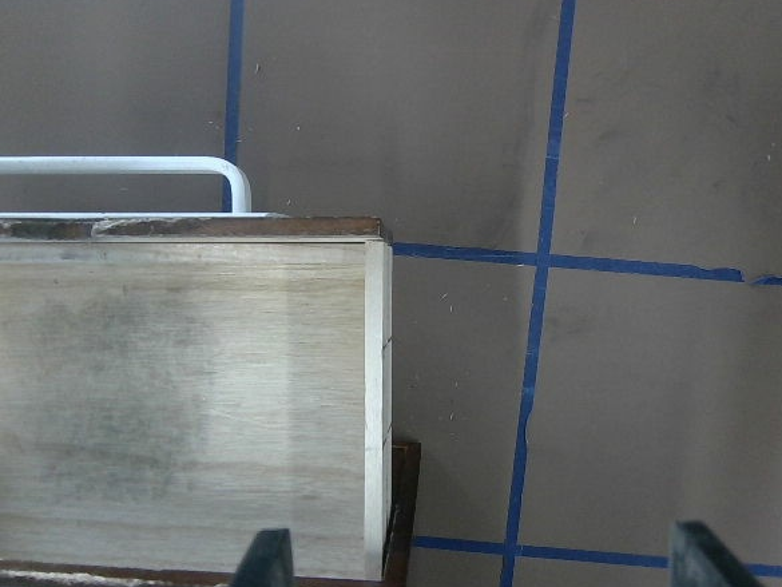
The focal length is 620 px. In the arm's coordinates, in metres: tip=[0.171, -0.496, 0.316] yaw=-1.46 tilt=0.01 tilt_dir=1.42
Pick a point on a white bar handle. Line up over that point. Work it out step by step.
White bar handle: at (10, 163)
Going straight down, the gripper lands at: (455, 347)
Offset right in the picture ≈ -0.234 m
Offset up in the picture ≈ 0.126 m
Picture right, in the arm's axes = (cos(yaw), sin(yaw)) = (cos(-1.46), sin(-1.46)) = (0.111, -0.994)
Picture up, in the arm's axes = (-sin(yaw), cos(yaw)) = (0.994, 0.111)
Move = offset right × picture right + offset up × picture up = -0.234 × (0.111, -0.994) + 0.126 × (0.994, 0.111) = (0.099, 0.247) m
Target = tip + move = (0.171, -0.496) + (0.099, 0.247) = (0.270, -0.249) m
Length of the move = √(0.099² + 0.247²) = 0.266 m
Lined up before moving (within 0.02 m)? 0.266 ≥ 0.02, so no
